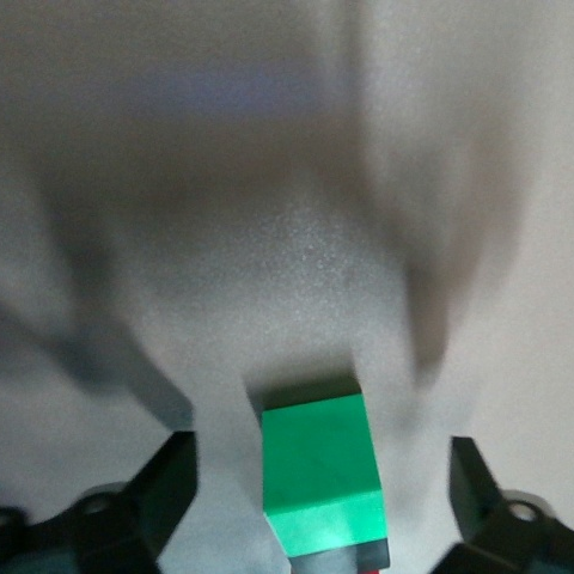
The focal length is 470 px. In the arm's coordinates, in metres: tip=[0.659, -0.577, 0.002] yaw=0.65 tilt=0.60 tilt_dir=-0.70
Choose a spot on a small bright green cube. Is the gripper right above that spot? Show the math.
Small bright green cube: pixel (323, 501)
Going straight down, the gripper lands at: (322, 467)
Error right in the picture ≈ -0.001 m
Error up in the picture ≈ 0.026 m (measured in the arm's xy plane; from this camera angle, the point appears below the landing spot)
Picture right, in the arm's axes = (cos(yaw), sin(yaw)) = (cos(0.65), sin(0.65)) = (0.796, 0.605)
Picture up, in the arm's axes = (-sin(yaw), cos(yaw)) = (-0.605, 0.796)
Move = error right × picture right + error up × picture up = -0.001 × (0.796, 0.605) + 0.026 × (-0.605, 0.796) = (-0.017, 0.020) m
Goal = tip + move = (0.659, -0.577) + (-0.017, 0.020) = (0.642, -0.557) m
Length of the move = √((-0.017)² + 0.020²) = 0.026 m
Lined up (within 0.02 m)? 0.026 ≥ 0.02, so no
